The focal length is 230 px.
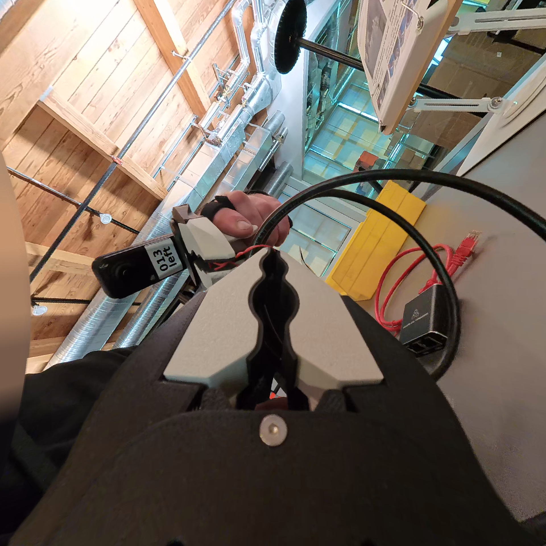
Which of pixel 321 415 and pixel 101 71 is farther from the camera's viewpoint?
pixel 101 71

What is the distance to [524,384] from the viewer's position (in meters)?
0.126

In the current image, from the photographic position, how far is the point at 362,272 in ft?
1.719

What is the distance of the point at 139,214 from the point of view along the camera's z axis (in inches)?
128.95

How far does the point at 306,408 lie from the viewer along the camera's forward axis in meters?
0.215

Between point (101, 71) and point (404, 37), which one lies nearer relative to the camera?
point (404, 37)

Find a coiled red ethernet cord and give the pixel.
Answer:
(383, 280)

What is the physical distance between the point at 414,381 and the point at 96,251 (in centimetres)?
377.4

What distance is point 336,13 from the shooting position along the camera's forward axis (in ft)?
11.400

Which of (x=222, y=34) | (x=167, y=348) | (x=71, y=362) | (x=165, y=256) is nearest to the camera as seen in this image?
(x=167, y=348)

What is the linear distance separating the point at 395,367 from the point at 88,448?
0.079 metres

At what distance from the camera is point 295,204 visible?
13.8cm

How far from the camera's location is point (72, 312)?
3.152m

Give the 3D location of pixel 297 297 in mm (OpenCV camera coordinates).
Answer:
(10, 10, 94)

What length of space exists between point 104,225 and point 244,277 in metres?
3.559

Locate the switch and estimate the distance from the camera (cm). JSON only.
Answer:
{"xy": [426, 322], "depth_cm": 20.6}

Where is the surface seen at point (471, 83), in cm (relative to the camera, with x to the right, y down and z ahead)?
(221.8, -212.6, 256.6)

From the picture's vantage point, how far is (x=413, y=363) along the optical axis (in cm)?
6.8

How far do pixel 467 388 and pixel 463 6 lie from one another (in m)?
6.084
